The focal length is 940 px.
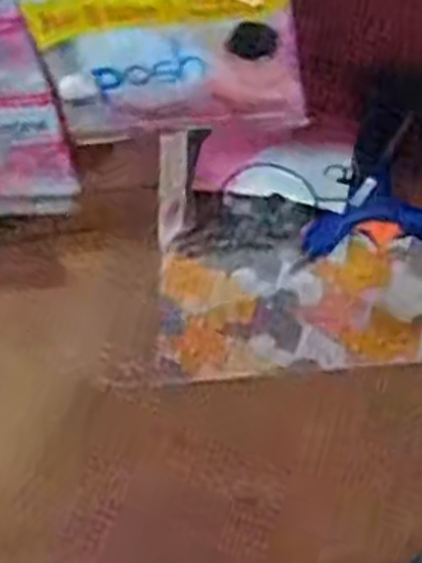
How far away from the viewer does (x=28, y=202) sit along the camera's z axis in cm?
57.3

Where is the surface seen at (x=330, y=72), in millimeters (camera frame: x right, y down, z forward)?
(107, -187, 828)

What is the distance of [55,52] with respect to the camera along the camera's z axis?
1.579ft

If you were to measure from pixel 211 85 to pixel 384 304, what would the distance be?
1.197ft

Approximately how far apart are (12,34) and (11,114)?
5.6cm

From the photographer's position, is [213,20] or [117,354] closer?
[213,20]

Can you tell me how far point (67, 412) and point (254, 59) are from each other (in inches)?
16.61

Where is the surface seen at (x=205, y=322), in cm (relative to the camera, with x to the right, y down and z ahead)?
(-0.4, 3.5, 81.9)

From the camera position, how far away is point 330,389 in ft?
2.548

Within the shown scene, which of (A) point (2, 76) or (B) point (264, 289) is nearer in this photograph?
(A) point (2, 76)

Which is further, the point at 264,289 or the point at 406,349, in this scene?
the point at 264,289

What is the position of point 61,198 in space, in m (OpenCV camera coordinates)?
(-0.090, -0.051, 0.571)

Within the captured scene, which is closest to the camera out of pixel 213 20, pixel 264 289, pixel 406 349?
pixel 213 20

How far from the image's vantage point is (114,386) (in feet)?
2.626

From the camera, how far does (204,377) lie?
2.600 feet

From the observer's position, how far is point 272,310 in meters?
0.819

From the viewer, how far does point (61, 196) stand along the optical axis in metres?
0.566

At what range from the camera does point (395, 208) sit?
2.721ft

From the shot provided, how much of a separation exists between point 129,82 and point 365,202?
1.266 ft

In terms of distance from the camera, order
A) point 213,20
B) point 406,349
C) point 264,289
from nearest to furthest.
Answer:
point 213,20 < point 406,349 < point 264,289

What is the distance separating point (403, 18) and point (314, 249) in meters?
0.216

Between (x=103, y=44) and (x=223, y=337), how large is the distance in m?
0.374

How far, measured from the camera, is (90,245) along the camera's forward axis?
2.849 ft
